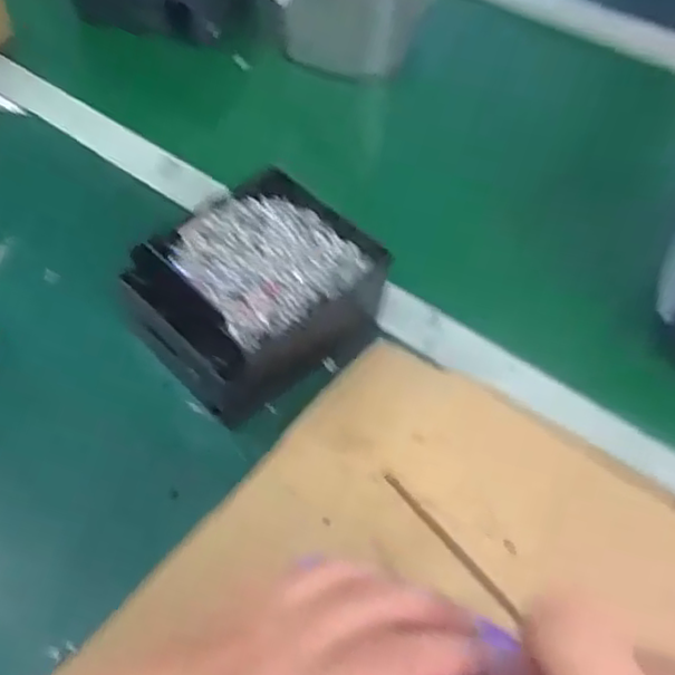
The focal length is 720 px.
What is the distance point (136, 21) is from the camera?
0.75 meters

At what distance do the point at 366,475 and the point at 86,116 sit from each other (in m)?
0.44

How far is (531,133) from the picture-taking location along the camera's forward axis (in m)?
0.90

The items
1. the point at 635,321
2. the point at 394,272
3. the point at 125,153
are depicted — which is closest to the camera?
the point at 125,153

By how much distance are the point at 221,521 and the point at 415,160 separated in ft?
2.05

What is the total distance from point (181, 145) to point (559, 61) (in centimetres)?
43.2

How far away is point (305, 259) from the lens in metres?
0.48

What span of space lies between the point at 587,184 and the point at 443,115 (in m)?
0.18

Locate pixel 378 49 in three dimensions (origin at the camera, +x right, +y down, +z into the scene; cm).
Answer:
(3.5, -26.7, 71.1)

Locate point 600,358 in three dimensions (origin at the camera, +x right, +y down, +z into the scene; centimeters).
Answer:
(30.6, 2.8, 89.5)

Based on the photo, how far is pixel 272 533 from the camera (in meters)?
0.41

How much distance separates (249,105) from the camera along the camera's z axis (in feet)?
2.68

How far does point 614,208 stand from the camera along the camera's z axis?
0.88 m

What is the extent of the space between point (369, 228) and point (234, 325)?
0.54m

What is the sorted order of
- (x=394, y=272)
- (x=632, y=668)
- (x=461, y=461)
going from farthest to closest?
(x=394, y=272)
(x=461, y=461)
(x=632, y=668)

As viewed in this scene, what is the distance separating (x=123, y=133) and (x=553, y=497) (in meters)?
0.48

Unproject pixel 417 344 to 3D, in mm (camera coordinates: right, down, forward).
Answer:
(55, 6, 523)

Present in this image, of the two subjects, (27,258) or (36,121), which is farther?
(36,121)

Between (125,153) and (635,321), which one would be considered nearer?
(125,153)

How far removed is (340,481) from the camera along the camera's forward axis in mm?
435

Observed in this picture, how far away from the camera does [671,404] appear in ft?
2.73

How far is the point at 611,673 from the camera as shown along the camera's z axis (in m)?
0.22

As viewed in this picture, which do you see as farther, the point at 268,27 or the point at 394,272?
the point at 394,272
